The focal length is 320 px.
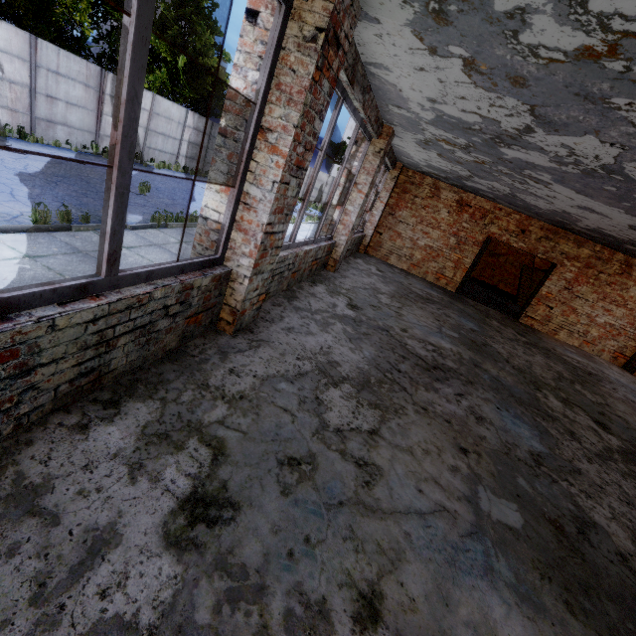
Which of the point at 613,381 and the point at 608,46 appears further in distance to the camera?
the point at 613,381

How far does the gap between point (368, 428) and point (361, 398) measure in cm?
42

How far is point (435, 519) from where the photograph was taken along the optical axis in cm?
230

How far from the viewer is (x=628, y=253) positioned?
31.5ft

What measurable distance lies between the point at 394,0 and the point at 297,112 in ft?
3.64

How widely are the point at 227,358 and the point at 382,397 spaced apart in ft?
5.58

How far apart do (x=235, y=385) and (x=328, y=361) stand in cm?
129

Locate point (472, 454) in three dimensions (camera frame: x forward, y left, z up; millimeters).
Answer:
(3170, -1540, -1362)

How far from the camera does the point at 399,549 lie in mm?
1995

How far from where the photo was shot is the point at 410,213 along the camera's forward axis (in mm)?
11391

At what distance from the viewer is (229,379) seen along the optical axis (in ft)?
9.23

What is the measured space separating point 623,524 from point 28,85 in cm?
2085

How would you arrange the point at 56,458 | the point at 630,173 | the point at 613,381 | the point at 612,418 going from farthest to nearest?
1. the point at 613,381
2. the point at 612,418
3. the point at 630,173
4. the point at 56,458

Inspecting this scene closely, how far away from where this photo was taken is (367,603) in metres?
1.66

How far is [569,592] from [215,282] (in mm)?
3590

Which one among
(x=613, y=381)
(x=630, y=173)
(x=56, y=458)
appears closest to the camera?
(x=56, y=458)

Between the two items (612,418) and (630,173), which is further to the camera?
(612,418)

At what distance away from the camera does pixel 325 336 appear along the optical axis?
4.32 meters

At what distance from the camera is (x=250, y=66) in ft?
8.64

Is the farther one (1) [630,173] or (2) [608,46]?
(1) [630,173]

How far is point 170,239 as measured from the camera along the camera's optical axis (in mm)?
8992

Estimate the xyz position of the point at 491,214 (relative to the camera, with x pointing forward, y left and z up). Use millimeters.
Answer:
(10688, -5828, 3490)

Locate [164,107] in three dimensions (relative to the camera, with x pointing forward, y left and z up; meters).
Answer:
(18.59, 8.98, 12.29)
